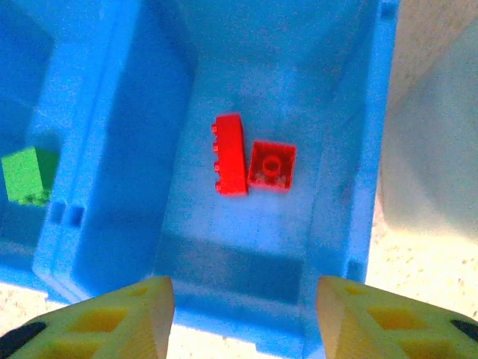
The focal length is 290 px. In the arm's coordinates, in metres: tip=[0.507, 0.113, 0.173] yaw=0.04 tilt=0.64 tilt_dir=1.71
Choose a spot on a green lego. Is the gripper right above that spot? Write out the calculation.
Green lego: pixel (28, 168)
Where the gripper would land: (258, 256)
Offset right in the image ~ -0.188 m
Offset up in the image ~ 0.074 m
Image right, in the arm's axes = (cos(yaw), sin(yaw)) = (cos(0.04), sin(0.04)) = (0.999, 0.040)
Image up, in the arm's axes = (-sin(yaw), cos(yaw)) = (-0.040, 0.999)
Move = offset right * image right + offset up * image up = -0.188 * (0.999, 0.040) + 0.074 * (-0.040, 0.999) = (-0.191, 0.066) m
New position = tip + move = (0.507, 0.113) + (-0.191, 0.066) = (0.316, 0.179) m
Length of the move = sqrt((-0.191)**2 + 0.066**2) = 0.202 m
Lined up (within 0.02 m)? 0.202 >= 0.02, so no
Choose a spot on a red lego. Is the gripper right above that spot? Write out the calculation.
Red lego: pixel (228, 146)
Where the gripper would land: (258, 256)
Offset right in the image ~ -0.021 m
Offset up in the image ~ 0.086 m
Image right, in the arm's axes = (cos(yaw), sin(yaw)) = (cos(0.04), sin(0.04)) = (0.999, 0.040)
Image up, in the arm's axes = (-sin(yaw), cos(yaw)) = (-0.040, 0.999)
Move = offset right * image right + offset up * image up = -0.021 * (0.999, 0.040) + 0.086 * (-0.040, 0.999) = (-0.024, 0.085) m
New position = tip + move = (0.507, 0.113) + (-0.024, 0.085) = (0.483, 0.198) m
Length of the move = sqrt((-0.024)**2 + 0.085**2) = 0.088 m
Lined up (within 0.02 m)? 0.088 >= 0.02, so no
